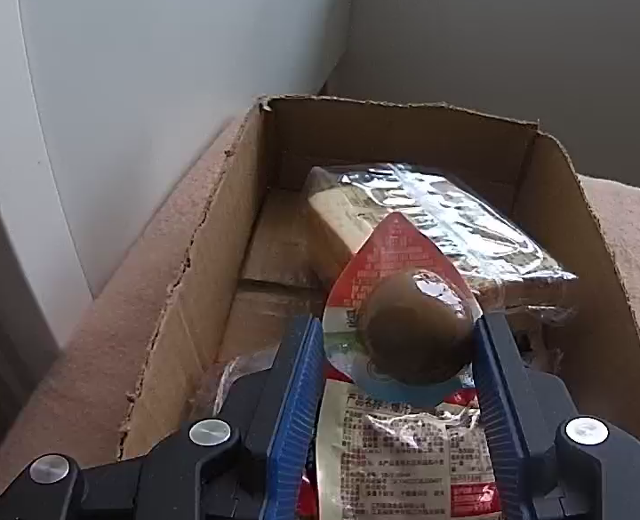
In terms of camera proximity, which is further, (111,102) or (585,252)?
(111,102)

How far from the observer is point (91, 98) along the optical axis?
0.229 metres

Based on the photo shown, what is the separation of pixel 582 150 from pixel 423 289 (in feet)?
2.566

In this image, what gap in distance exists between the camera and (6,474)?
0.192 m

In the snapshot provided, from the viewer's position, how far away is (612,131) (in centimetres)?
73.9

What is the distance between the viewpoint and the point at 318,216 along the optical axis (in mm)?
245

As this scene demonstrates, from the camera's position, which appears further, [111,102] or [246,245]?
[246,245]

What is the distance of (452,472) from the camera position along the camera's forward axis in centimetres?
16.6

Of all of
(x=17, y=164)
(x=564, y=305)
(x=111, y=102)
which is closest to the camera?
(x=17, y=164)

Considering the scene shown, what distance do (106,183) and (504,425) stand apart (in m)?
0.236

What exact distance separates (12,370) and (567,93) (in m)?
0.767

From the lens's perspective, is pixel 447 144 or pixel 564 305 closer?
pixel 564 305

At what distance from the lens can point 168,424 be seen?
0.579 ft

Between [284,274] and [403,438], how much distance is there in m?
0.122

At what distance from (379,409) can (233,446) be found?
107 millimetres

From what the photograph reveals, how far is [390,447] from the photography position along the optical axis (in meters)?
0.171

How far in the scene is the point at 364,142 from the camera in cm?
30.3

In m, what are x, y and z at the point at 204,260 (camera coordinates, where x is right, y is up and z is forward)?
(-0.046, -0.001, 0.217)

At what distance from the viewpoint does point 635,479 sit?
2.53 inches

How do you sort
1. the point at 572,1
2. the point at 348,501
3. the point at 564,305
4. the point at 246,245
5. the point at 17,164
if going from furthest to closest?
the point at 572,1 > the point at 246,245 > the point at 564,305 > the point at 17,164 > the point at 348,501

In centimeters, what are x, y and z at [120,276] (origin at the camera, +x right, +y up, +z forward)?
(-10.6, -1.1, 27.6)

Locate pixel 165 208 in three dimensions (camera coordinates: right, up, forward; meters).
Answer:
(-0.093, 0.029, 0.320)

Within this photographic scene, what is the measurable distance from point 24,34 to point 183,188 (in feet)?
0.560
